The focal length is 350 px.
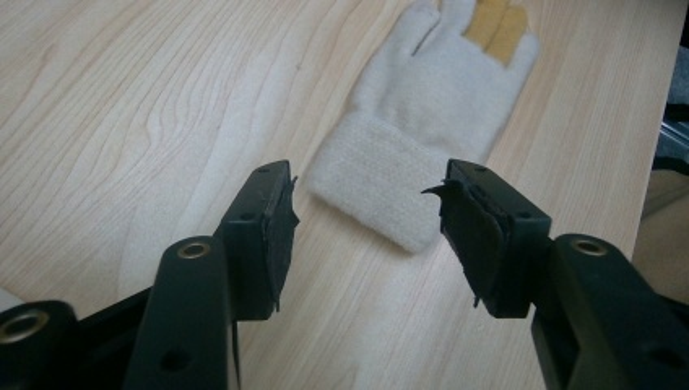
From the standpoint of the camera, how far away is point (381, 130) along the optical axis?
7.47 inches

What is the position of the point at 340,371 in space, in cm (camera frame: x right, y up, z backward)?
(-0.2, -8.5, -16.9)

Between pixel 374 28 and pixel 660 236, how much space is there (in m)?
0.236

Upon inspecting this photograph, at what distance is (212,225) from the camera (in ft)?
0.591

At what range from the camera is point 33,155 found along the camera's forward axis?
17.7 centimetres

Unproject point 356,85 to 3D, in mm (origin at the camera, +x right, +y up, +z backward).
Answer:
(7, 66, -213)

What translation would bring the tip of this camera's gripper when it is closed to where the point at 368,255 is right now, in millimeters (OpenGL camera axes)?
(8, -37, -81)

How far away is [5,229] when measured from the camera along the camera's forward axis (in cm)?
16.5

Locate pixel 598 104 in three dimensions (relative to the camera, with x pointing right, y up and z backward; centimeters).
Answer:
(17.9, 6.4, -24.6)

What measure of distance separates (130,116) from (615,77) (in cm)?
32.5

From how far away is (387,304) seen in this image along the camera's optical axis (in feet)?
0.598

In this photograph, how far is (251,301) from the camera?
0.266 ft

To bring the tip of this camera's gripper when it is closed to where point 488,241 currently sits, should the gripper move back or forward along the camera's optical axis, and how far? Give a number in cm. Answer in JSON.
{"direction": "back", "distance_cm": 2.6}

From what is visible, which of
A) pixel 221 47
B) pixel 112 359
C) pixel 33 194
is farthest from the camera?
pixel 221 47

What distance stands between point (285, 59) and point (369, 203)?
109 millimetres

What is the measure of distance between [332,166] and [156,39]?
13.3cm

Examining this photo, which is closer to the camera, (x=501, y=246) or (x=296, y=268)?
(x=501, y=246)

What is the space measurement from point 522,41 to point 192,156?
0.220 m

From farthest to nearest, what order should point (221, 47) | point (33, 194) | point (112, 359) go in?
1. point (221, 47)
2. point (33, 194)
3. point (112, 359)

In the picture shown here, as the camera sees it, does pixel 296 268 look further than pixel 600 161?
No

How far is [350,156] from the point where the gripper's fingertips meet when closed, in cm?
8.0

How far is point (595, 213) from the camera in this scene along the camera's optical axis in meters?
0.218

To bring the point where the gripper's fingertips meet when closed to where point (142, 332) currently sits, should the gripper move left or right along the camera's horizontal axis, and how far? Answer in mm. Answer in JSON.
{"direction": "left", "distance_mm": 36}

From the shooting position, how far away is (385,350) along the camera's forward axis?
17.5 centimetres

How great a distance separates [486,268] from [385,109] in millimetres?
129

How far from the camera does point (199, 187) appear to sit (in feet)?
0.607
